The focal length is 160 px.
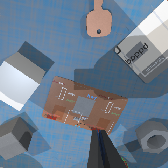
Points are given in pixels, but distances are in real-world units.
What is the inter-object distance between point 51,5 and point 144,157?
21.4cm

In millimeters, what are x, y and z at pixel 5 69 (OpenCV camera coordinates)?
(-63, -12, 126)

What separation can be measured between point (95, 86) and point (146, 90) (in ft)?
0.18

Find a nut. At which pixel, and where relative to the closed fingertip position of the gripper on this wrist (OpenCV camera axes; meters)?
[154, 141], offset (0.074, 0.026, 0.068)

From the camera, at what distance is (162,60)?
16.7 centimetres

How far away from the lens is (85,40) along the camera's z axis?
0.506 ft

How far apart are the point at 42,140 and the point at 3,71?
0.11m

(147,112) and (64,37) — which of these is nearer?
(64,37)

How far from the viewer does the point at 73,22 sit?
0.482ft

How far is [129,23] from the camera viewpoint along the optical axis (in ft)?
0.50

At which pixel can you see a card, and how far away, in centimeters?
[83,105], 18.2 centimeters

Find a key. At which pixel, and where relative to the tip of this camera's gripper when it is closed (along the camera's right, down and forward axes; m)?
[98,20], offset (0.002, -0.100, 0.011)

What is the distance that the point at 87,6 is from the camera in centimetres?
14.3

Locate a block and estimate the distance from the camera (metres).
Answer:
[16,81], 0.131 metres

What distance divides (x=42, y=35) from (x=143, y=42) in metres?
0.10

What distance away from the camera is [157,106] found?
0.622 ft

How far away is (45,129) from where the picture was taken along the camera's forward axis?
0.19 metres

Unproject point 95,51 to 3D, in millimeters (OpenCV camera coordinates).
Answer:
(11, -32, 159)

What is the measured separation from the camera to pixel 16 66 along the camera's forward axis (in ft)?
0.42

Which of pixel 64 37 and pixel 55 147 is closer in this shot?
pixel 64 37

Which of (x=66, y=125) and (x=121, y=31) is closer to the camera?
(x=121, y=31)
